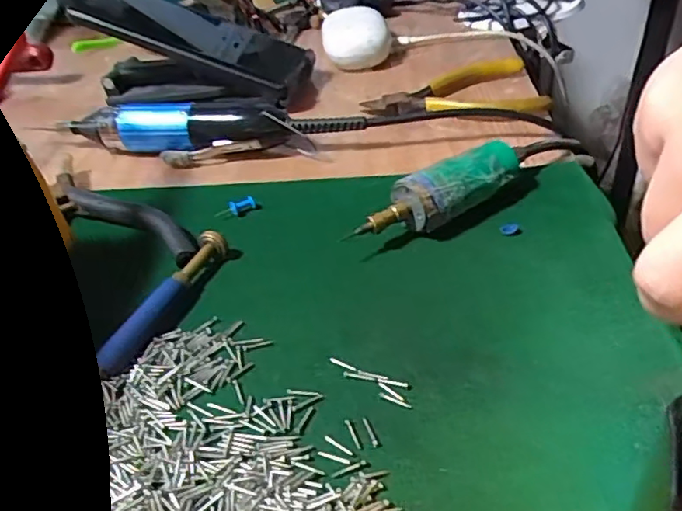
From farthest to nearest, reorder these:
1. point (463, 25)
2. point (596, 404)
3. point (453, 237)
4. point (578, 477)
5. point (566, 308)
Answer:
point (463, 25), point (453, 237), point (566, 308), point (596, 404), point (578, 477)

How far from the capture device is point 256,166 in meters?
0.38

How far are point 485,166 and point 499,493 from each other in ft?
0.53

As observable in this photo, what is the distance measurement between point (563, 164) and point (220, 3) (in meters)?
0.46

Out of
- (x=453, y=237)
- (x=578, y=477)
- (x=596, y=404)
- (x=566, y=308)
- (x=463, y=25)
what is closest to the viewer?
(x=578, y=477)

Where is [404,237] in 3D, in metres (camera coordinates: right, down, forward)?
(0.031, -0.009, 0.294)

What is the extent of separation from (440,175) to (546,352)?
9.9 centimetres

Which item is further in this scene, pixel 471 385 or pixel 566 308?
pixel 566 308

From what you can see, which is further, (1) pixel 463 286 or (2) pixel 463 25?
(2) pixel 463 25

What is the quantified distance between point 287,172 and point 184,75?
13.9 centimetres

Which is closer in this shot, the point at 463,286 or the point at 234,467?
the point at 234,467

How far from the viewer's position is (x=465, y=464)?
0.648ft

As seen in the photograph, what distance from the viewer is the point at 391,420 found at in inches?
8.35

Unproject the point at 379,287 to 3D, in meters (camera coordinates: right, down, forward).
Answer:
(0.017, 0.015, 0.272)

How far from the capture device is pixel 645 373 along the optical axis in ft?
0.70

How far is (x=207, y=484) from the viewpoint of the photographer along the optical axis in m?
0.20

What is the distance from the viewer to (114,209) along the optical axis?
0.33 meters

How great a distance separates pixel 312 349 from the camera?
0.798ft

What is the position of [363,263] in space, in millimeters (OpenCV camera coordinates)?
(11, 4, 286)

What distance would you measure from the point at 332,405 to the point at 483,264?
0.10 meters

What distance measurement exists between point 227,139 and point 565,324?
23.0 centimetres

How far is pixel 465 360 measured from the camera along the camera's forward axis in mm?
233

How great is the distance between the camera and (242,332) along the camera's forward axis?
0.25 metres
